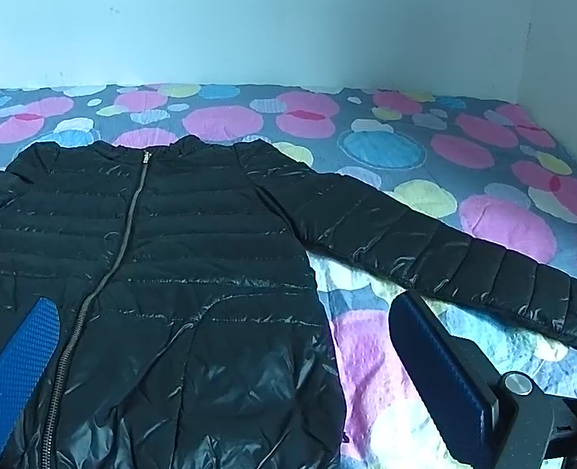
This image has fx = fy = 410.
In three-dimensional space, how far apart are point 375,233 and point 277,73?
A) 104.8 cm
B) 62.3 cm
B) 62.3 cm
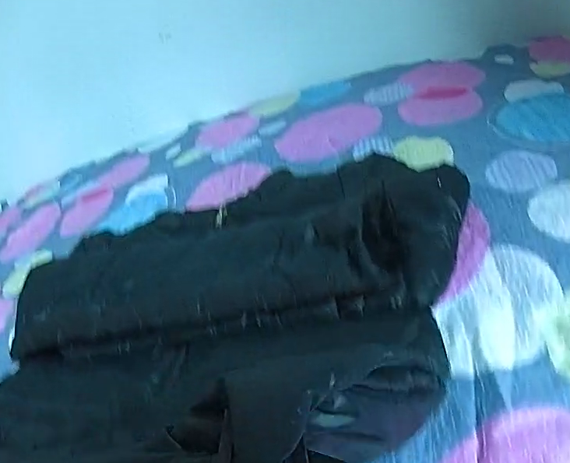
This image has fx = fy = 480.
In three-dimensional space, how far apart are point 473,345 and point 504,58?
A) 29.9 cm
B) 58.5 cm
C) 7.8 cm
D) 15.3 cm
B) 58.5 cm
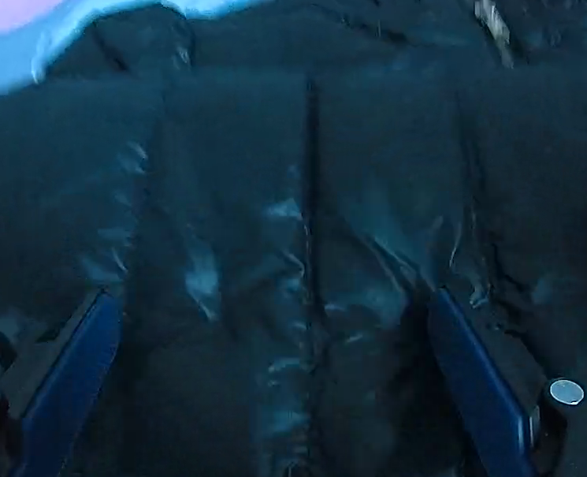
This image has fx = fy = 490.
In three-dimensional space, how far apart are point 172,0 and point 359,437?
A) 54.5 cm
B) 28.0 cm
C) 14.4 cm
B) 28.0 cm
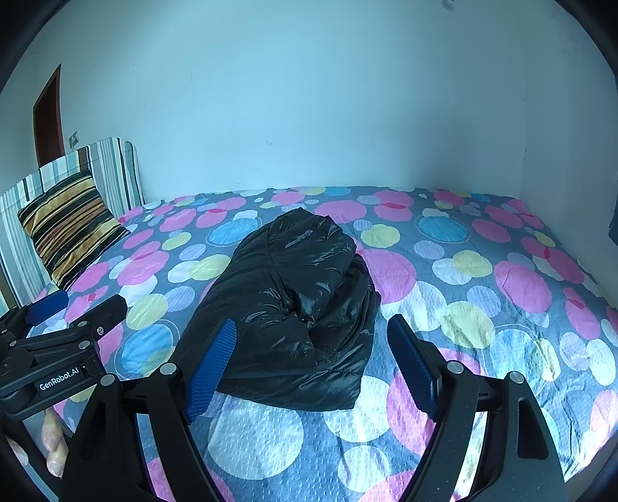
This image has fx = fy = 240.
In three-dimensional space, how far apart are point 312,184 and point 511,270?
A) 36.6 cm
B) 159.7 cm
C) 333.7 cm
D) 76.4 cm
D) 76.4 cm
